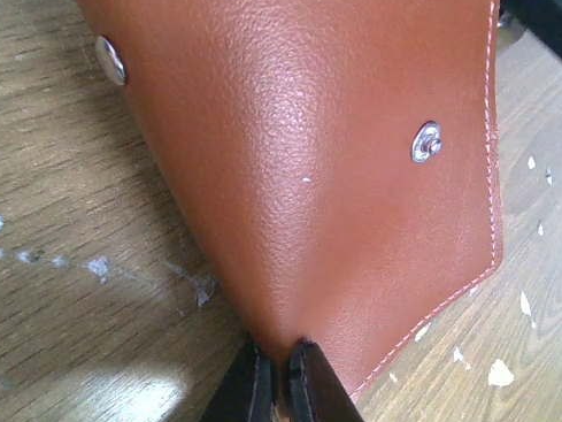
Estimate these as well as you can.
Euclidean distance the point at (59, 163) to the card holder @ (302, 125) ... 4.0 cm
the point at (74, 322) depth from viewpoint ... 7.4 cm
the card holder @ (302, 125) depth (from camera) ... 7.4 cm
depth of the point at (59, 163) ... 7.3 cm
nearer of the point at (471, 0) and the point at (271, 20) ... The point at (271, 20)
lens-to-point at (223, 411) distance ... 6.5 cm
